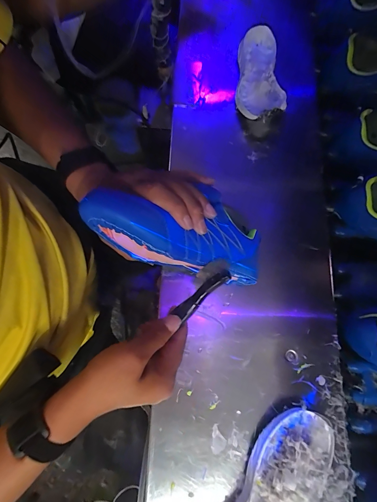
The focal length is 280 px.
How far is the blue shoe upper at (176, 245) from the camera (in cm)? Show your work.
Opposite edges: (79, 204), (258, 243)
True size ≈ 20.5 cm
Apparent size = √((258 - 79)² + (243 - 204)²) = 183 px
Depth = focal length × true size / apparent size = 280 × 20.5 / 183 = 31.4 cm
